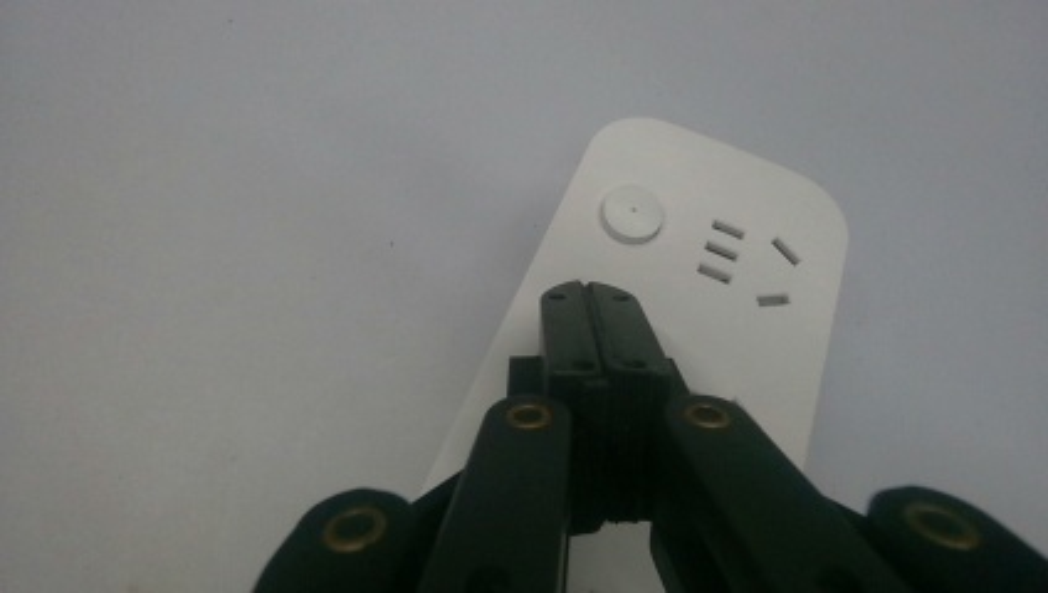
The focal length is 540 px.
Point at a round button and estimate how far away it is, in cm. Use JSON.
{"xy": [631, 213], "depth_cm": 12.4}
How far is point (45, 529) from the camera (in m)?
0.117
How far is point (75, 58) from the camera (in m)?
0.169
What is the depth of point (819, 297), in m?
0.121
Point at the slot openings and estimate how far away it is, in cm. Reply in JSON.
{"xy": [722, 250], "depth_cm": 12.4}
